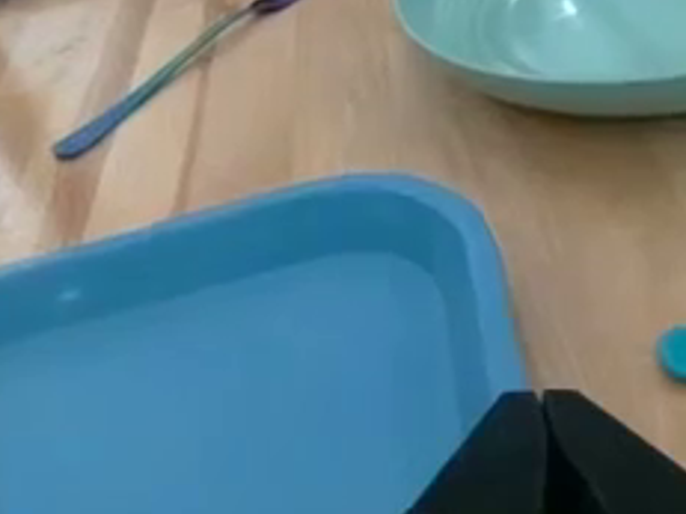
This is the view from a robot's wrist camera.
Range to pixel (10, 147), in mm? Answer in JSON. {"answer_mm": 518}
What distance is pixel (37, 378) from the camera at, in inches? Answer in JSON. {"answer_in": 13.9}
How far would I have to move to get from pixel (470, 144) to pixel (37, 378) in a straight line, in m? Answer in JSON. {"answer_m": 0.184}
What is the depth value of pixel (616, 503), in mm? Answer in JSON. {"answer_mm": 73}
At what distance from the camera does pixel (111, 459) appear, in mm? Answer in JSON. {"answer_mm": 308}
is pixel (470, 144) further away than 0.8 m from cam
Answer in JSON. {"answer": false}
